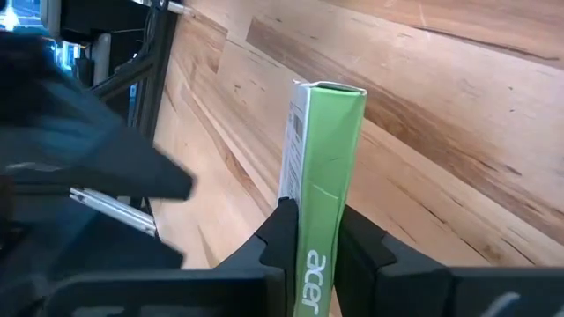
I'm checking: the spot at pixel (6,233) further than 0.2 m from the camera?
No
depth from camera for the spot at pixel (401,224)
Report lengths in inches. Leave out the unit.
5.0
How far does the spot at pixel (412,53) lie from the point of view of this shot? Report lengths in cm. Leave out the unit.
12.6
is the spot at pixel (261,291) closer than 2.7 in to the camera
Yes
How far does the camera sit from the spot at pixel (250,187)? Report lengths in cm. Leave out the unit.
22.6
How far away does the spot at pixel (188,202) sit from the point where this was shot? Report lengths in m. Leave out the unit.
0.333
